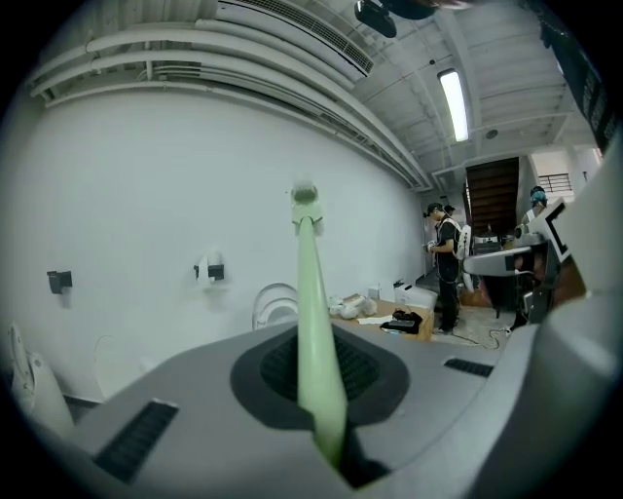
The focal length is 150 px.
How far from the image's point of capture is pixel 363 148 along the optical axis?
63.77 inches

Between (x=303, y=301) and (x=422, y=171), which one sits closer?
(x=303, y=301)

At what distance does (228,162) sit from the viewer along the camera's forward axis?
836mm

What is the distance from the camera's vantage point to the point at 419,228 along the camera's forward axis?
10.257 feet

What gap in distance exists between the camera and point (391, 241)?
2094 millimetres

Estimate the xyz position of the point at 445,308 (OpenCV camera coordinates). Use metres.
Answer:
(1.588, 0.716, 1.347)

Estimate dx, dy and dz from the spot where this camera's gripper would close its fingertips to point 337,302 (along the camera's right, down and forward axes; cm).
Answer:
(18.5, 38.1, 103.6)

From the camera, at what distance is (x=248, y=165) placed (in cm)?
92.2

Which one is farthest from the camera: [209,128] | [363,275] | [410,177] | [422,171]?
[410,177]

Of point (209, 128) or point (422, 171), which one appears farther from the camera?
point (422, 171)

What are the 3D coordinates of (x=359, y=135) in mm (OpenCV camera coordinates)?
(592, -1455, 1569)

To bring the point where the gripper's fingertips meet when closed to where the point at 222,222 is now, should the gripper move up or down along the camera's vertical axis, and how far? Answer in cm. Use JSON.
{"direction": "up", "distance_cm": 21.8}

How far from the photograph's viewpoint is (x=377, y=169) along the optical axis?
2035mm

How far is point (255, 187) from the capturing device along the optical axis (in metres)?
0.952

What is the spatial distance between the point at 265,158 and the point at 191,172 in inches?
21.24

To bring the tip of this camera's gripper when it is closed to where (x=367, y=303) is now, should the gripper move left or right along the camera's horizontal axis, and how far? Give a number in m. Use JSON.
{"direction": "right", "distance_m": 0.417}

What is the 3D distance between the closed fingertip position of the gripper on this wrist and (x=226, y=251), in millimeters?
903

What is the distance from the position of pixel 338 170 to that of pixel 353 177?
26.5 centimetres

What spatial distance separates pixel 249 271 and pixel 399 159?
8.157ft

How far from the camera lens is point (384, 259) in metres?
1.927

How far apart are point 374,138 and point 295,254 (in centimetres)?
166.5

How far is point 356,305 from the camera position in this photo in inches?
47.99

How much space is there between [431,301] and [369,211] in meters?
1.462

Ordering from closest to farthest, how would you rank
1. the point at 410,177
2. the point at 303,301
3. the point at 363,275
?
1. the point at 303,301
2. the point at 363,275
3. the point at 410,177

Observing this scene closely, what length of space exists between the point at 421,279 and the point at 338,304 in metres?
3.056

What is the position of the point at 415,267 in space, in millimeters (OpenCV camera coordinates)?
(2174, 394, 2771)

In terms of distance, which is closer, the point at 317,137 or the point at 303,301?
the point at 303,301
